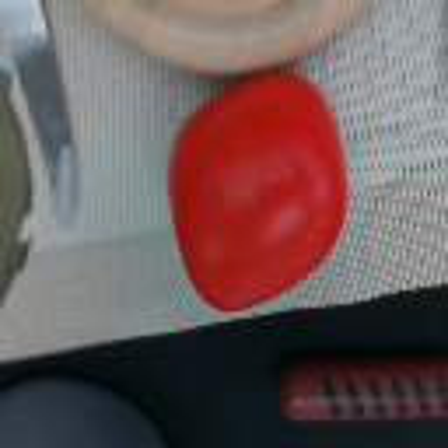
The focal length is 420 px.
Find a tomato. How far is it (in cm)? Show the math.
Pixel: (260, 190)
Edges: (173, 218), (346, 161)
Size in pixels = sqrt((346 - 173)**2 + (218 - 161)**2) = 182 px
Physical size ~ 5.4 cm
Distance from the camera = focal length * physical size / size in pixels = 420 * 5.4 / 182 = 12.5 cm
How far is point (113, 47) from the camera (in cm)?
13.9
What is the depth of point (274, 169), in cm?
12.2
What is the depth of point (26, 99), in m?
0.14
